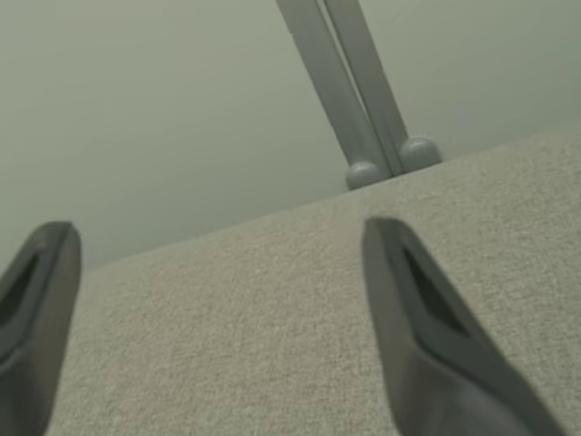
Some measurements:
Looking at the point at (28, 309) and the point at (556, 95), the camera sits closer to the point at (28, 309).
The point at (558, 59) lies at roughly 685 mm from the camera.
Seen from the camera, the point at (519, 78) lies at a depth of 696 mm.
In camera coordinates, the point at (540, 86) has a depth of 700 mm.
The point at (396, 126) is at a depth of 724 mm.
